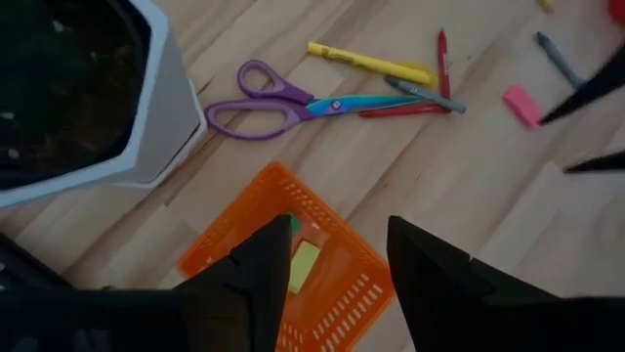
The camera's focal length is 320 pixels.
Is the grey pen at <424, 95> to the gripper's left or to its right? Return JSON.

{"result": "right"}

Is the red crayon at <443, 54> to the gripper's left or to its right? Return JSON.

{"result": "right"}

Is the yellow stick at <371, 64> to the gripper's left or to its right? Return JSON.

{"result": "right"}

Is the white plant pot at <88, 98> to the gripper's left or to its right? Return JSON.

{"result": "left"}

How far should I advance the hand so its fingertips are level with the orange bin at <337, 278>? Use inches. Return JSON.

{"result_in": 6.4}

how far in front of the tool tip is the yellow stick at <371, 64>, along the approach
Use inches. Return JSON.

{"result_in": 9.3}

